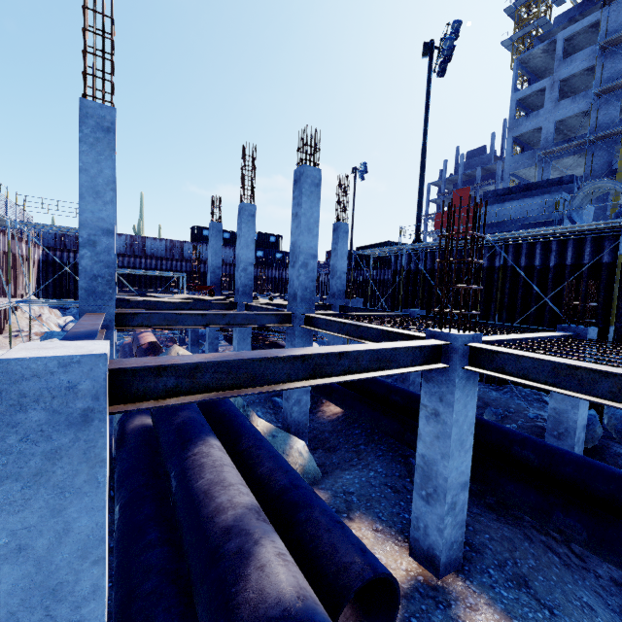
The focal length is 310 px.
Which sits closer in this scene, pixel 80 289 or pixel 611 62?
pixel 80 289

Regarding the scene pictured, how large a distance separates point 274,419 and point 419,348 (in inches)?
385

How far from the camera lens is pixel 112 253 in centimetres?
646

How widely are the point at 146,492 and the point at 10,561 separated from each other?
9.95 ft

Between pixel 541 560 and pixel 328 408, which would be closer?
pixel 541 560

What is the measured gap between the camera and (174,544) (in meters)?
3.96

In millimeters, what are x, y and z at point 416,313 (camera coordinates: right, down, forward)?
(3918, 90, 11555)

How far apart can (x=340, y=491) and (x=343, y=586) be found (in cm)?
464

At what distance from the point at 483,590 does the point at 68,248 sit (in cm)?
3938

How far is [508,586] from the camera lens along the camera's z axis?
501 cm

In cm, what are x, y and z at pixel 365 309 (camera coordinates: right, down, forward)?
(251, -7, 1420)

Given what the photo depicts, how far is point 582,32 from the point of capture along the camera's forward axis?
3094 centimetres

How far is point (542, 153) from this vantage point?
103 ft

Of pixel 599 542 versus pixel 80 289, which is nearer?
pixel 599 542

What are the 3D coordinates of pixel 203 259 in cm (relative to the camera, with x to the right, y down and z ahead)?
(-1321, -639, 3825)

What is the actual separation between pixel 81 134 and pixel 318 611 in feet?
26.9

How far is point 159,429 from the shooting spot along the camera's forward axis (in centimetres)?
608

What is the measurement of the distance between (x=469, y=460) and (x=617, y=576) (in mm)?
4106

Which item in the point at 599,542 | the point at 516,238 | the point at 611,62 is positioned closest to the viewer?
the point at 599,542

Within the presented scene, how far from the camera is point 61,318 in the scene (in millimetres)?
25484

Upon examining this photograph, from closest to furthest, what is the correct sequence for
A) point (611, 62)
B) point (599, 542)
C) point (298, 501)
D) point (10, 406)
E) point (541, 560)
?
1. point (10, 406)
2. point (298, 501)
3. point (599, 542)
4. point (541, 560)
5. point (611, 62)

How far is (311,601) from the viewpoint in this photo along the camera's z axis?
2678mm

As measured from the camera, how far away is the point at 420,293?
16.5m
